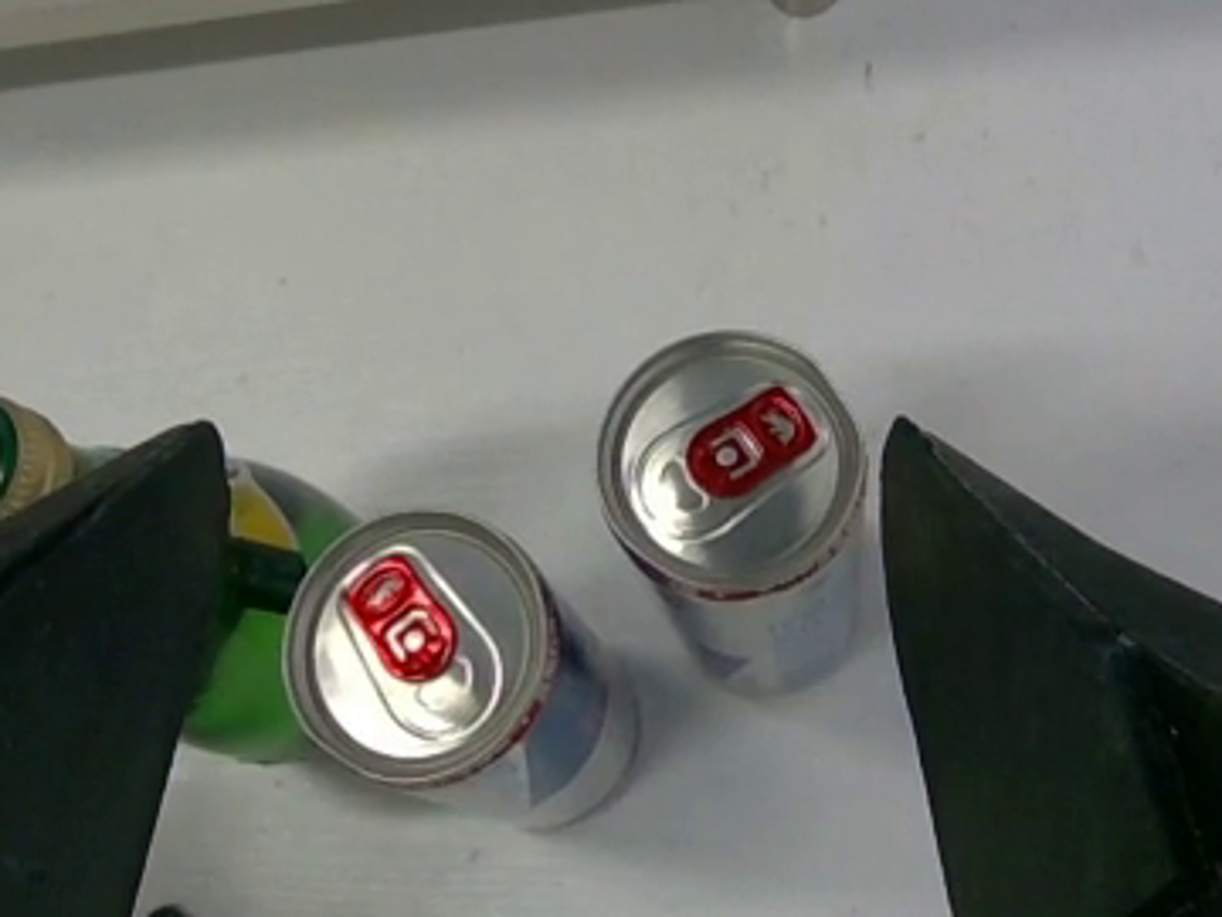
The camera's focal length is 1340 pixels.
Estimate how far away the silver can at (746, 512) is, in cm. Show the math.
True size ≈ 4.8 cm
Edge pixels: (605, 512), (860, 512)
Apparent size = 860 - 605 = 255 px
Depth = focal length * true size / apparent size = 1340 * 4.8 / 255 = 25.2 cm
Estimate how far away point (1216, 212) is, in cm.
39.9
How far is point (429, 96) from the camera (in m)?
0.46
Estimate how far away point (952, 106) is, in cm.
42.8
